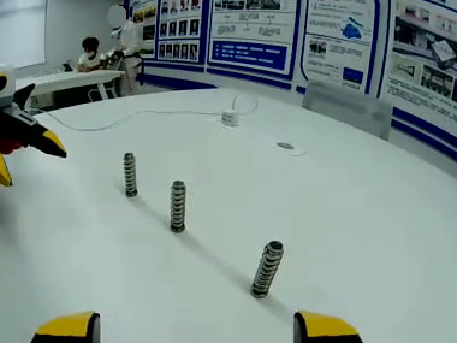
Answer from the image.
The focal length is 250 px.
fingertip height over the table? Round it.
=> 6 cm
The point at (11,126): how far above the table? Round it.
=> 10 cm
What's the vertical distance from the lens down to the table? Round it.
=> 18 cm
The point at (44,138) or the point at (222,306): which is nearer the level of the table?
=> the point at (222,306)
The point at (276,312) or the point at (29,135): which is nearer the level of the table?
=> the point at (276,312)
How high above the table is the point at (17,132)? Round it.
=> 9 cm
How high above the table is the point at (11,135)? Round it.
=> 9 cm
